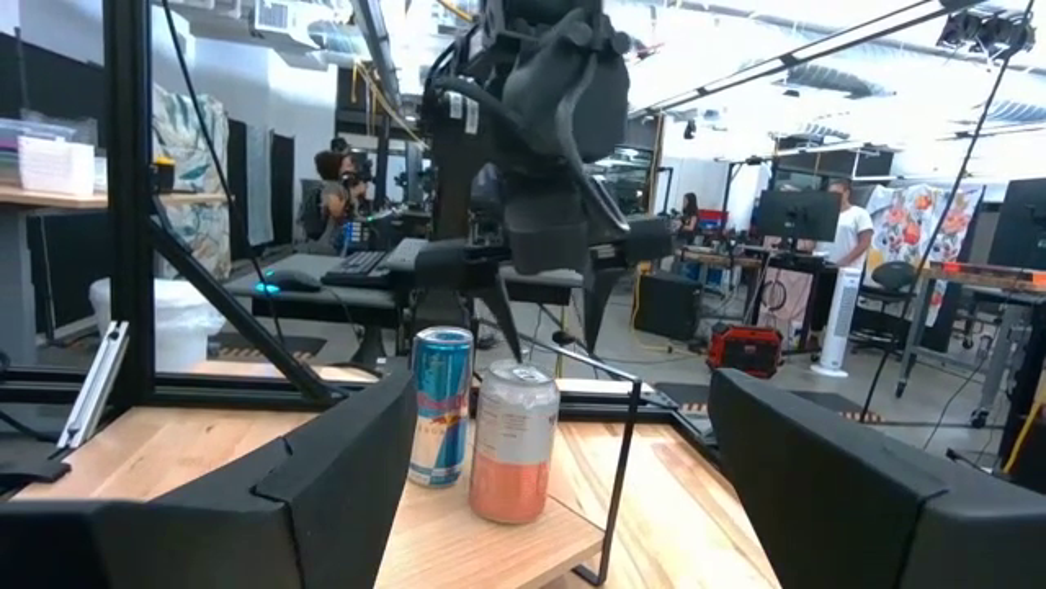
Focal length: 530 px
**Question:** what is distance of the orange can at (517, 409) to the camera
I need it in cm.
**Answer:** 39.7

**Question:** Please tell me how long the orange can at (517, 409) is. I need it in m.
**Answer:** 0.127

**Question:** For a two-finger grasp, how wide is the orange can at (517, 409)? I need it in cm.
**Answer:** 6.0

